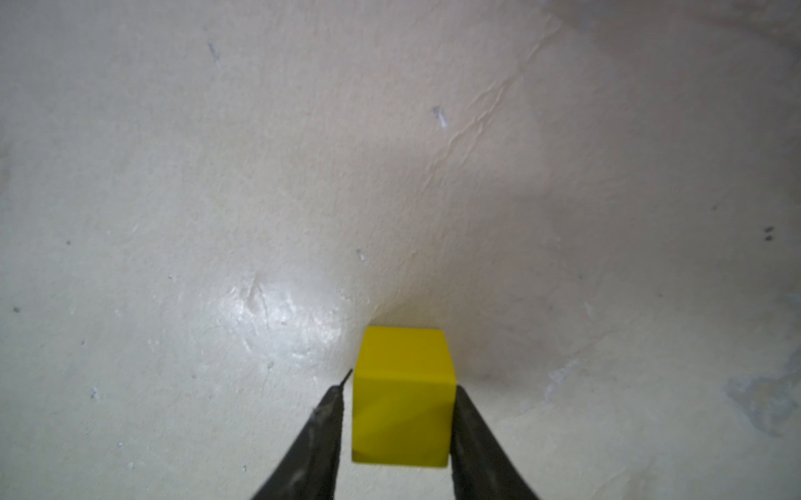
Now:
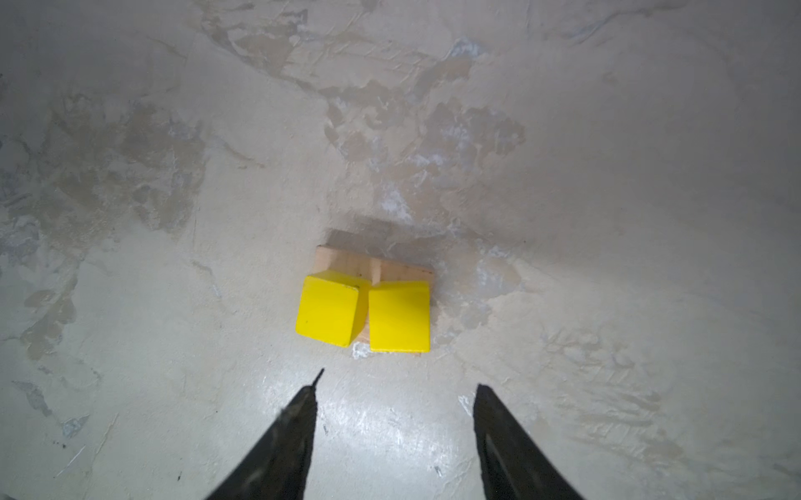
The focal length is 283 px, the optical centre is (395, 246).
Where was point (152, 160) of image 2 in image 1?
out of view
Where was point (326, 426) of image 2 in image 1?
[214, 44]
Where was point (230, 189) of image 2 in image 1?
out of view
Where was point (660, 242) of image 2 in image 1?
out of view
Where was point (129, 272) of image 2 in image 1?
out of view
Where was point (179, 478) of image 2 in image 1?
out of view
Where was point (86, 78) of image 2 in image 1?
out of view
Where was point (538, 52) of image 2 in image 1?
out of view
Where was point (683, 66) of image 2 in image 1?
out of view
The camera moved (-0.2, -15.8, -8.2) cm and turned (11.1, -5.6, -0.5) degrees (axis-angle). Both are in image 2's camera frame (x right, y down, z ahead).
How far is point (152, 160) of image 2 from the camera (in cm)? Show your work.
Match in image 1: out of view, so can't triangulate
Estimated depth ≈ 20.8 cm
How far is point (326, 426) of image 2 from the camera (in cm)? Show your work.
Match in image 1: (214, 44)
Lens distortion: small, but non-square pixels can throw off triangulation
Estimated depth ≈ 19.2 cm
